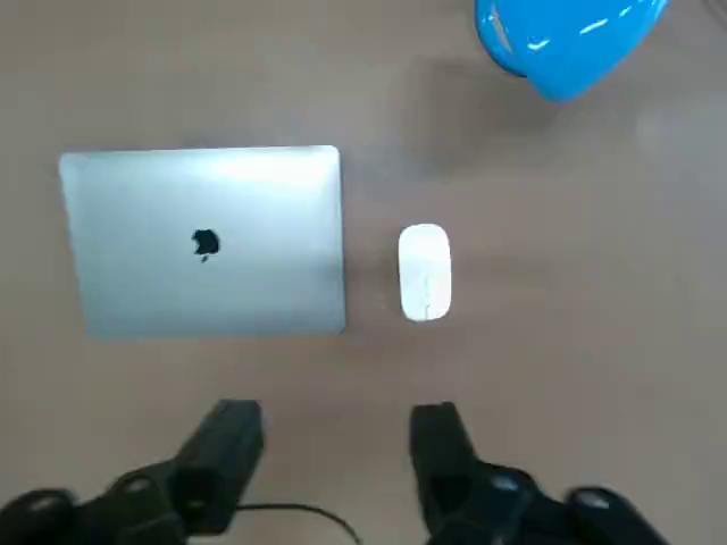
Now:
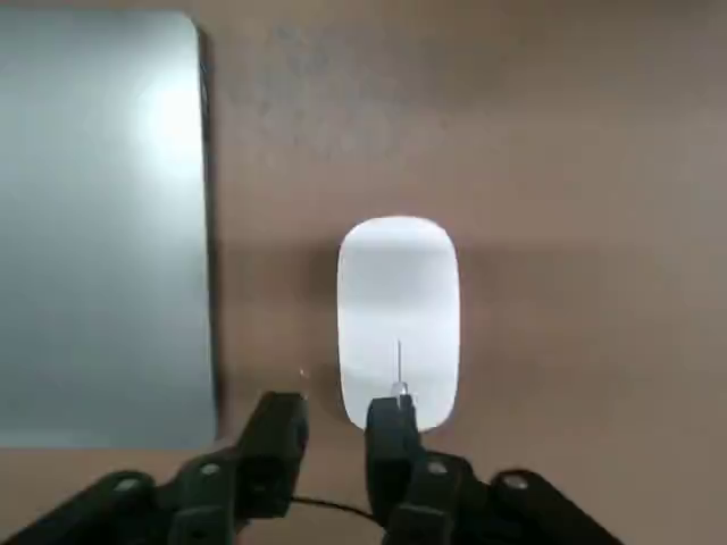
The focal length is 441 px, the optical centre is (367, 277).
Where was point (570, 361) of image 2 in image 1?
[504, 289]
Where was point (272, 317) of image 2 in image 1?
[368, 273]
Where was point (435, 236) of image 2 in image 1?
[440, 234]
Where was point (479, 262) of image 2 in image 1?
[460, 245]
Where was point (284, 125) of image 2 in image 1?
[373, 189]
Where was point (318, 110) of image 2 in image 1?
[387, 182]
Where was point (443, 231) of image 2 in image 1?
[443, 231]
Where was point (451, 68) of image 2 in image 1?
[444, 162]
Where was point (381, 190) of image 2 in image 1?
[415, 215]
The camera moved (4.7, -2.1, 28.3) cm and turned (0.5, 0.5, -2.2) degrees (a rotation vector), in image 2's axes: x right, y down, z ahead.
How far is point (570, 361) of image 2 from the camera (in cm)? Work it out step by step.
Match in image 1: (504, 289)
Lens distortion: small
Corrected for the turn = (504, 289) rotated by (-0.5, -0.5, 2.2) degrees = (499, 298)
Shift in x = 499 − 570 = -71 px
Pixels from centre = 499 − 367 = 132 px
Depth = (focal length × move right − pixels from centre × move ahead) ÷ shift = (441 × 4.7 − 132 × 28.3) ÷ (-71) = (2072.7 − 3735.6) ÷ (-71) = -1662.9 ÷ (-71) = 23.4 cm
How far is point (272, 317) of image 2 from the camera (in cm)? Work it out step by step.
Match in image 1: (368, 273)
Lens distortion: small
Corrected for the turn = (368, 273) rotated by (-0.5, -0.5, 2.2) degrees = (364, 277)
Shift in x = 364 − 272 = 92 px
Pixels from centre = 364 − 367 = -3 px
Depth = (focal length × move right − pixels from centre × move ahead) ÷ shift = (441 × 4.7 − (-3) × 28.3) ÷ 92 = (2072.7 − (-84.9)) ÷ 92 = 2157.6 ÷ 92 = 23.5 cm
